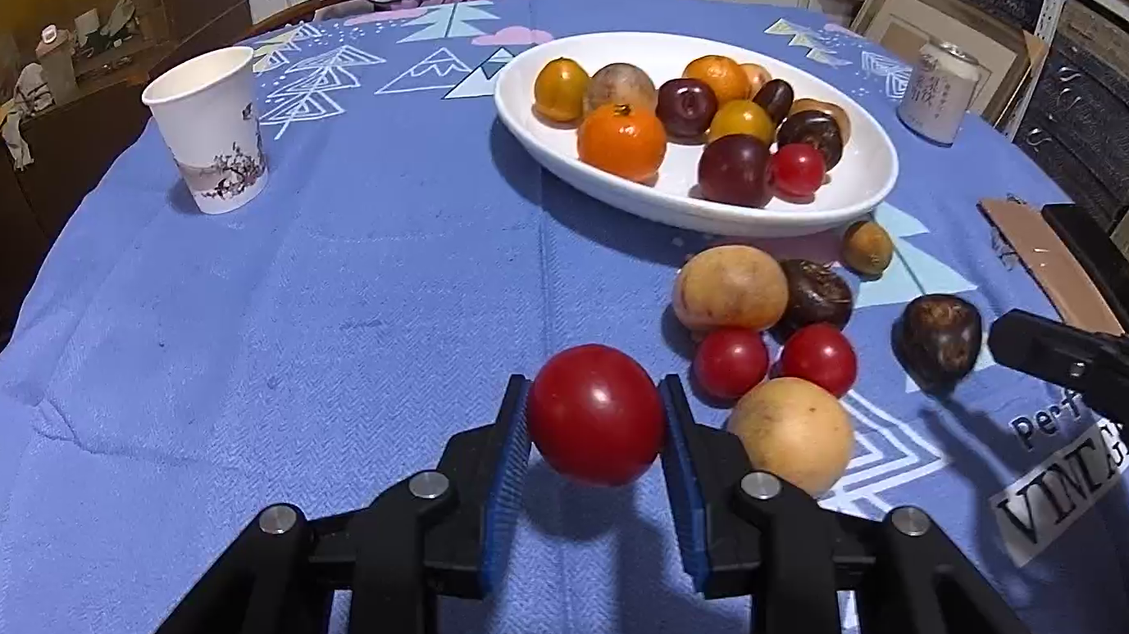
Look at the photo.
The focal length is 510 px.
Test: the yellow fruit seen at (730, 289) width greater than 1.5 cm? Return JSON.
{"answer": true}

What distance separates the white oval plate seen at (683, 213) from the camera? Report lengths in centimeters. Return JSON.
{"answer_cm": 21.4}

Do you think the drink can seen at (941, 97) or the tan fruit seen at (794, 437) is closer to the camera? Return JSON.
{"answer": "tan fruit"}

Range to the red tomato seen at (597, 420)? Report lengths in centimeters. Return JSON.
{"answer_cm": 10.2}

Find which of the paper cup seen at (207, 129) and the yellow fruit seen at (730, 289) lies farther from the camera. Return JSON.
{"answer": "paper cup"}

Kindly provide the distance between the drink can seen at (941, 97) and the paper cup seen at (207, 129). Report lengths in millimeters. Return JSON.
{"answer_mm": 546}

